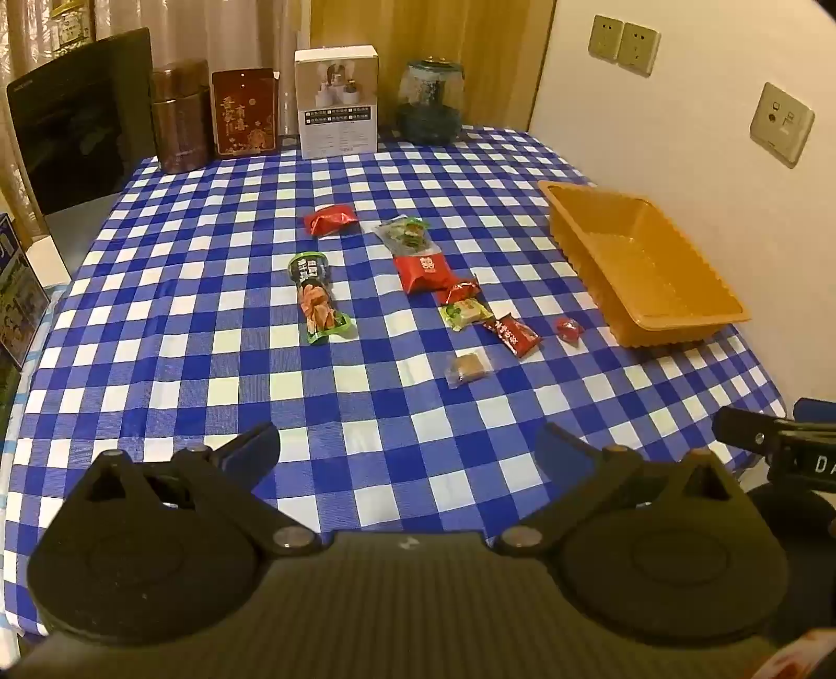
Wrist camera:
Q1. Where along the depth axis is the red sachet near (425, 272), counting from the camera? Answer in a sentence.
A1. Looking through the camera, the red sachet near (425, 272) is about 388 millimeters away.

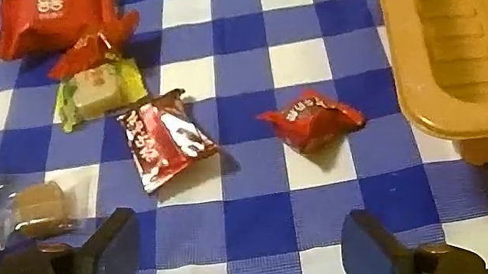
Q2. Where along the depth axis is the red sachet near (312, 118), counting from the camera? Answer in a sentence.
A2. Looking through the camera, the red sachet near (312, 118) is about 233 millimeters away.

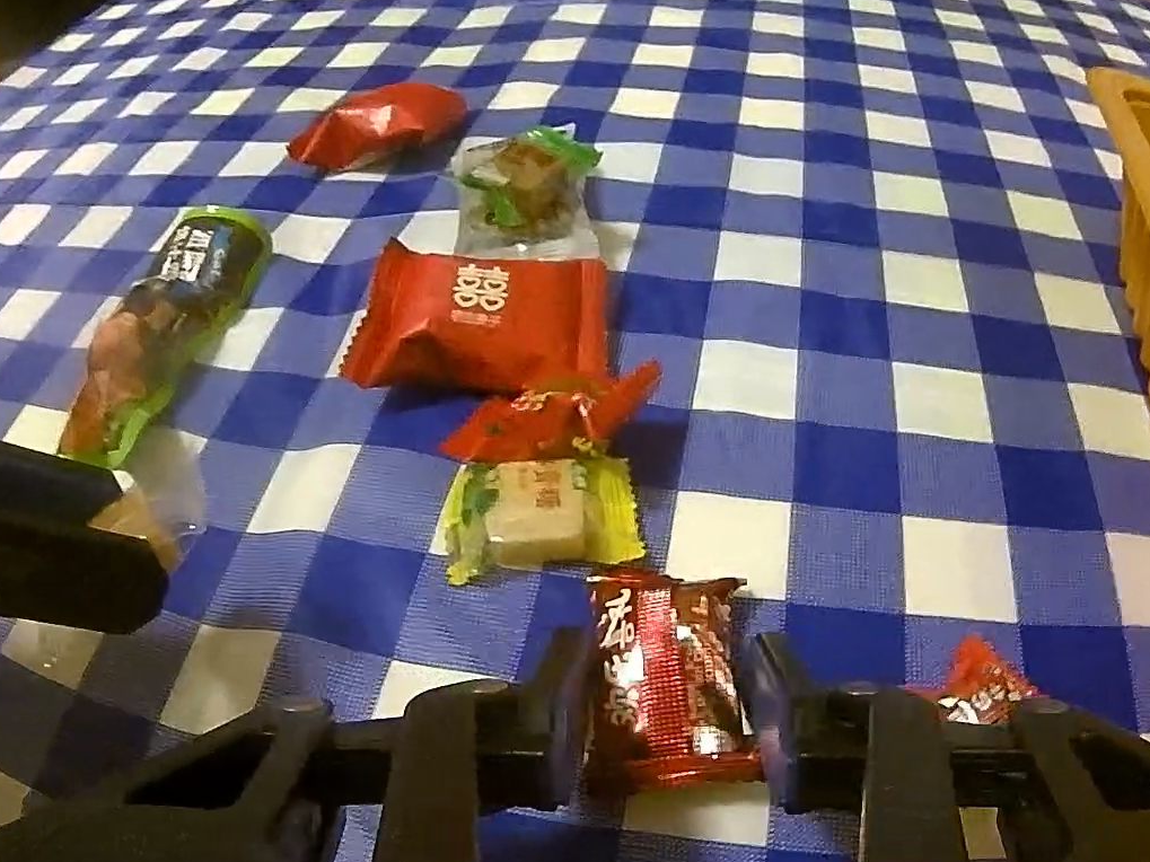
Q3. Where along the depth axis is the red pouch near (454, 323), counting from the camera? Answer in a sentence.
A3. Looking through the camera, the red pouch near (454, 323) is about 211 millimeters away.

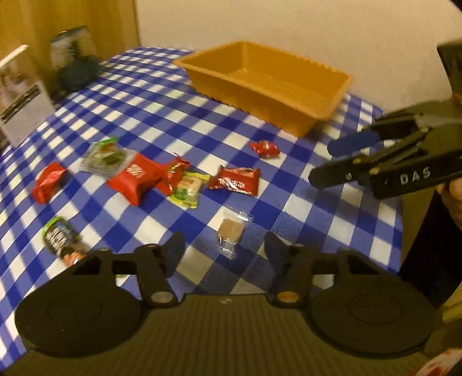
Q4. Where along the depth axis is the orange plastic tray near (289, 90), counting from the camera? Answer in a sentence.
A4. Looking through the camera, the orange plastic tray near (289, 90) is about 388 millimeters away.

